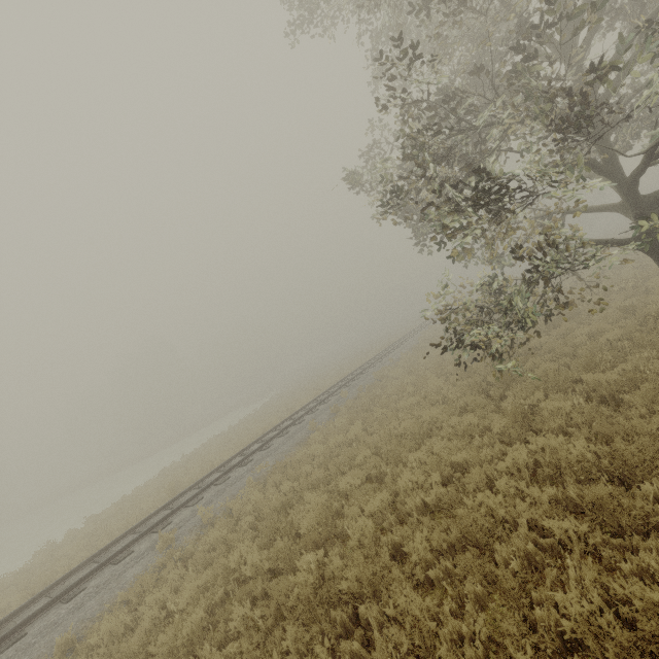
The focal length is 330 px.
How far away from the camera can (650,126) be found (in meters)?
10.1

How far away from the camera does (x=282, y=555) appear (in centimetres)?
637

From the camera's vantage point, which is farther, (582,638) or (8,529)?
(8,529)

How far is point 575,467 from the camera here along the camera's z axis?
4672 millimetres

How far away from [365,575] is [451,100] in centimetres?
977

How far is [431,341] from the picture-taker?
23141mm

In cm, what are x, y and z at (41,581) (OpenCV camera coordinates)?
(-1006, 880, 1152)

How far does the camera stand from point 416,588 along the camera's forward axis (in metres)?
4.80

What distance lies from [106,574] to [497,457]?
10.6m

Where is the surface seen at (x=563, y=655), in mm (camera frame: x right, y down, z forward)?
(2272, 3160, 3195)

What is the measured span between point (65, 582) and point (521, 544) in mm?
12545

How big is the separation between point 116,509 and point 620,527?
70.9 ft

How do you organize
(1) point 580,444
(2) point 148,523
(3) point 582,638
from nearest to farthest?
(3) point 582,638, (1) point 580,444, (2) point 148,523

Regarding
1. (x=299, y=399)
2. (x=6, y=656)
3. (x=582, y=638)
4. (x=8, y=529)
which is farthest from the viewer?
(x=8, y=529)

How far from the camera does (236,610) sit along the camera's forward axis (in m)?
5.31

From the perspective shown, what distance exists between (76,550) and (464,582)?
16067 millimetres

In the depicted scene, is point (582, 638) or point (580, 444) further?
point (580, 444)

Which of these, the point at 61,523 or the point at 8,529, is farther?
the point at 8,529

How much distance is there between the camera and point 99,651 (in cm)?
609

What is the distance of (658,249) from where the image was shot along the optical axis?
27.9ft

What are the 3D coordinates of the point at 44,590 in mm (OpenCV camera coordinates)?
(-8141, 7464, 9422)
